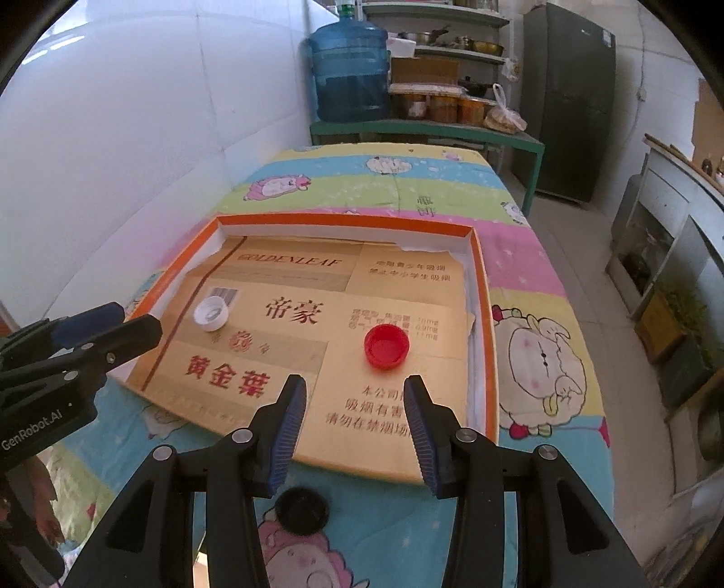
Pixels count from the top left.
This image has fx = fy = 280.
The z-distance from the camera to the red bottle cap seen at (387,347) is 19.4 cm.
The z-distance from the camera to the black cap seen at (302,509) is 12.3 cm.
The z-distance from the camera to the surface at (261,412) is 9.1 cm.
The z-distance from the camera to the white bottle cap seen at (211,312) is 21.8 cm.
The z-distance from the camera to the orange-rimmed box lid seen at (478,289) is 21.0 cm.
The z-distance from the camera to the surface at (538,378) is 17.5 cm.
